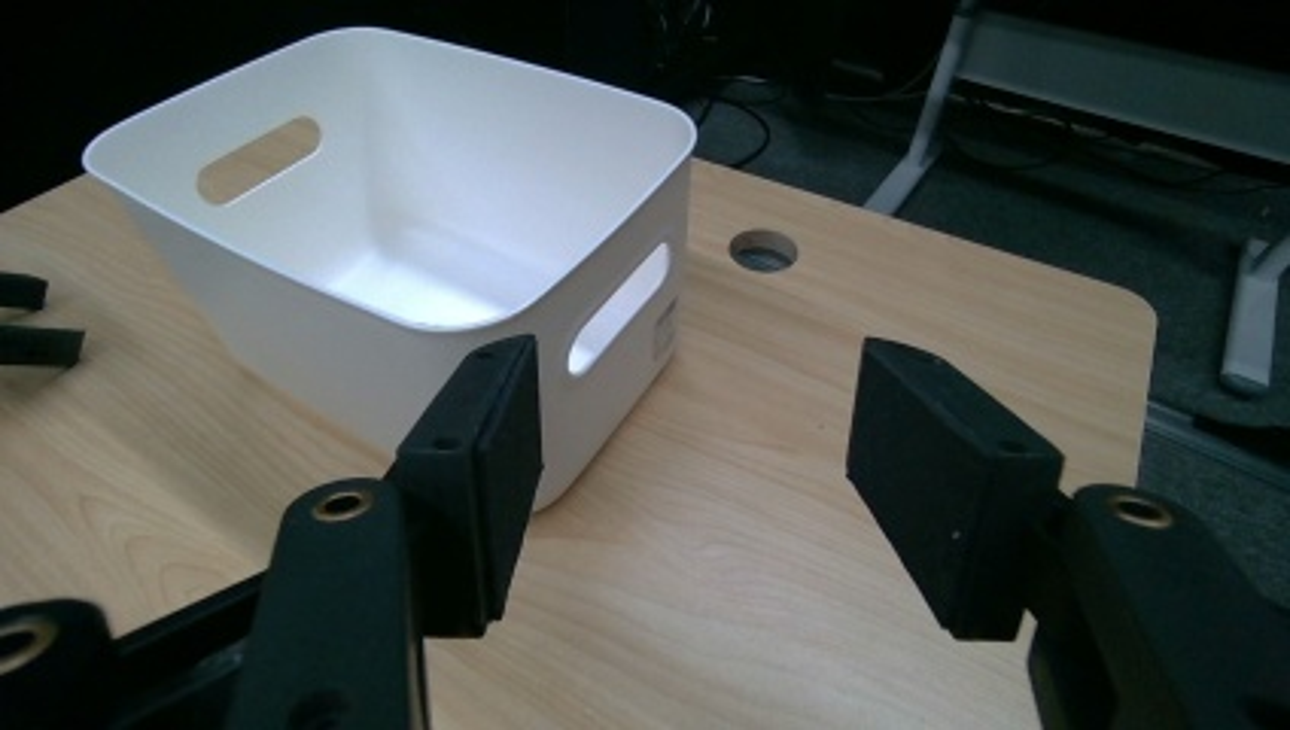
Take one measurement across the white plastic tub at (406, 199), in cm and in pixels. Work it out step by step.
Real size ~ 29.3 cm
Opposite edges: (119, 125), (674, 333)
Size in pixels = sqrt((674 - 119)**2 + (333 - 125)**2) = 593 px
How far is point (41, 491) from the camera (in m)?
0.355
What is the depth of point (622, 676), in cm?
28.9
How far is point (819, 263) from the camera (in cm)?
47.2
